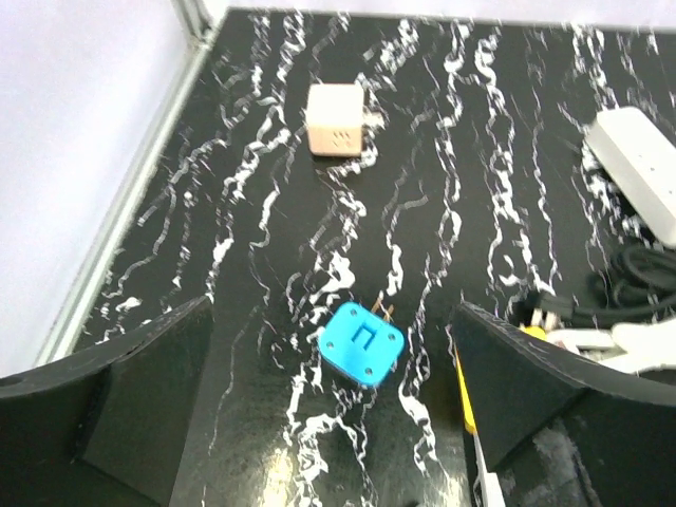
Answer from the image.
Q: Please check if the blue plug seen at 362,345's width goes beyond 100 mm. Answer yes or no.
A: No
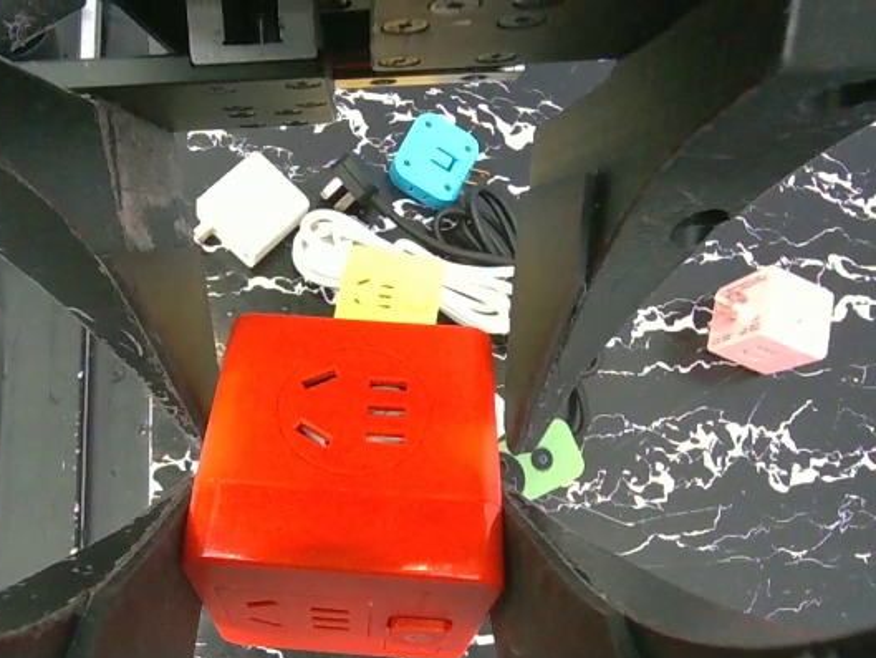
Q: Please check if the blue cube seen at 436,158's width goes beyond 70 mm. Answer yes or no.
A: No
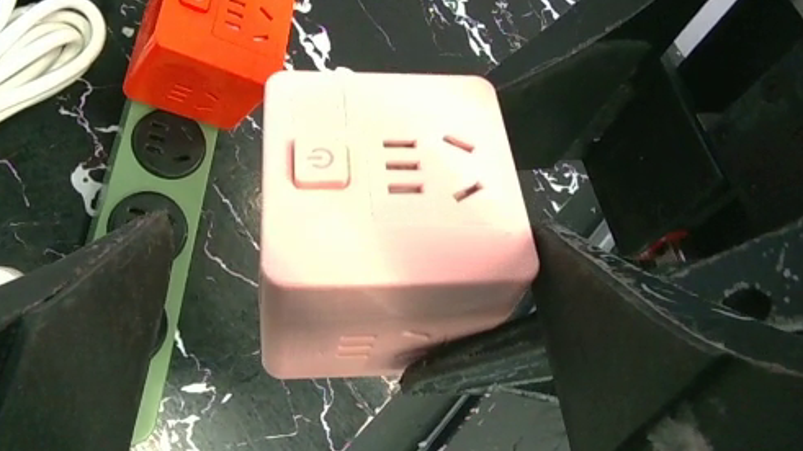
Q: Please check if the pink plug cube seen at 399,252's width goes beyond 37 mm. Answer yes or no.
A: Yes
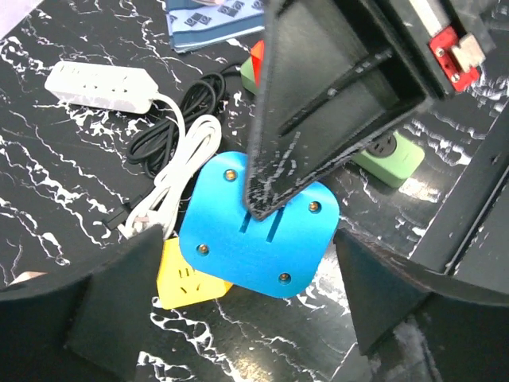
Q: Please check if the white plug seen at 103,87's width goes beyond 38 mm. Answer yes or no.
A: Yes
